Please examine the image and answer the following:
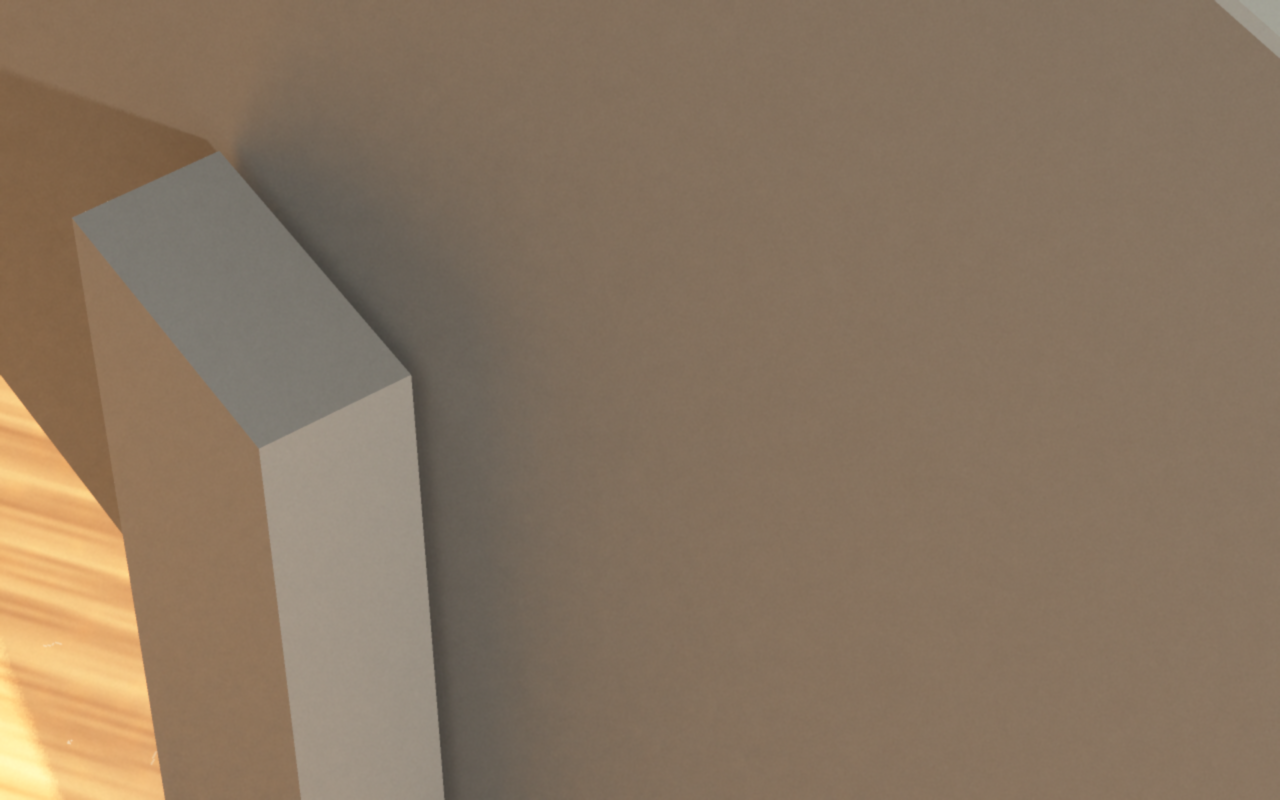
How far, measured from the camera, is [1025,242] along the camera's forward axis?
425 millimetres

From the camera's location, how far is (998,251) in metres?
0.431

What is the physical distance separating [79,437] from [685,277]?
0.972 feet

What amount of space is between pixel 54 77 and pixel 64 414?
10.4cm

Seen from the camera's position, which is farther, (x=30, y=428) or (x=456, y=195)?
(x=30, y=428)

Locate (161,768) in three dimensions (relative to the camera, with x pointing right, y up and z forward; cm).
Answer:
(-8.2, -6.3, 71.9)

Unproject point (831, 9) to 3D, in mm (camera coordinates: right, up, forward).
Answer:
(20, 41, 440)

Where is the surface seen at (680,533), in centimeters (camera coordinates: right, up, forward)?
(0.5, -1.7, 54.0)

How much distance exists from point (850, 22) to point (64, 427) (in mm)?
373

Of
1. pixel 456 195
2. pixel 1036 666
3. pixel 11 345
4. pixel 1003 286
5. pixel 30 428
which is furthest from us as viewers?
pixel 30 428

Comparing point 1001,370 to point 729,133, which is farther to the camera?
point 729,133

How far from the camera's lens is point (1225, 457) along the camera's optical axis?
0.409m

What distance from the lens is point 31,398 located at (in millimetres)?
796

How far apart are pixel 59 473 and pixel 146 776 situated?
0.297 feet

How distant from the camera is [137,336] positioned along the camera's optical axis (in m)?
0.618

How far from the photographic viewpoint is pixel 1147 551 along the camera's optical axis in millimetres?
431

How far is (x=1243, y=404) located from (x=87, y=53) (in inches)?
12.28

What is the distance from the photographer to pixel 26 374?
792 millimetres

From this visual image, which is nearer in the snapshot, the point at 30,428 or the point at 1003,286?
the point at 1003,286

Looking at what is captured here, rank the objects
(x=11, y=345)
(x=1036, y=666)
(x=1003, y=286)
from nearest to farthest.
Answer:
(x=1003, y=286) → (x=1036, y=666) → (x=11, y=345)

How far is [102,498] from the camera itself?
783 mm

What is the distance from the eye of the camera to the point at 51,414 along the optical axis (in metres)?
0.788
